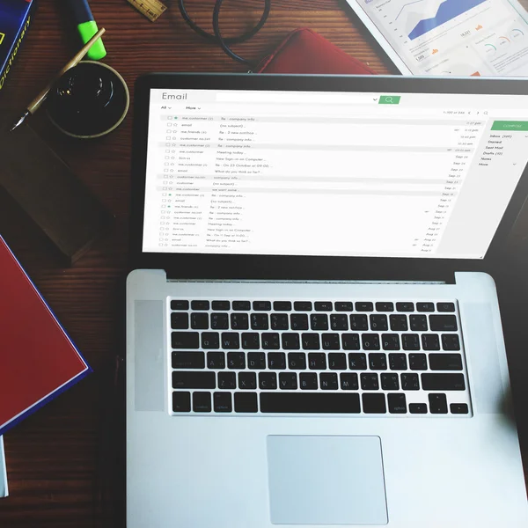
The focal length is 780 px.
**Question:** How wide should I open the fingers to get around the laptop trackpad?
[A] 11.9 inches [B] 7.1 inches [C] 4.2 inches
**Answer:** C

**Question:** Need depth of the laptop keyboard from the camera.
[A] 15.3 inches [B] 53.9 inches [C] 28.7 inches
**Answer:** C

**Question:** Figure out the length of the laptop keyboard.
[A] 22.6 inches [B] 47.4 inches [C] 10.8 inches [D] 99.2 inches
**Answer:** C

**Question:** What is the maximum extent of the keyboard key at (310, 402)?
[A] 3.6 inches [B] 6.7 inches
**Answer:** A

